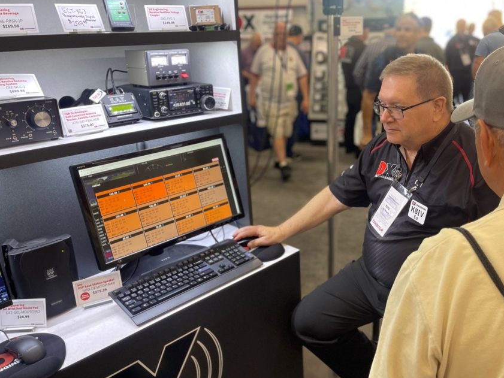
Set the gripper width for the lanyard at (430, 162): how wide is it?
0.02 metres
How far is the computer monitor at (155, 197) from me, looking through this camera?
1.64 metres
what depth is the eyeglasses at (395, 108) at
1.61 metres
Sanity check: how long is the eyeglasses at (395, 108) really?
0.18 metres
